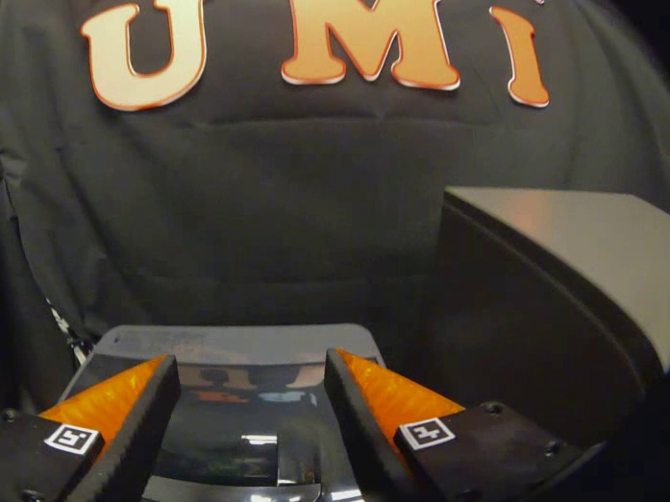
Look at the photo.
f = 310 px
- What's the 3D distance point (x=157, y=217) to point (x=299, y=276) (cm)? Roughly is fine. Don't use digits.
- thirty-four centimetres
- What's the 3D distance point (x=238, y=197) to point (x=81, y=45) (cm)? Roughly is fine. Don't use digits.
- fifty-nine centimetres
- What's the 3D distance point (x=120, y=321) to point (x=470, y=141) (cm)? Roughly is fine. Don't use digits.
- ninety-eight centimetres
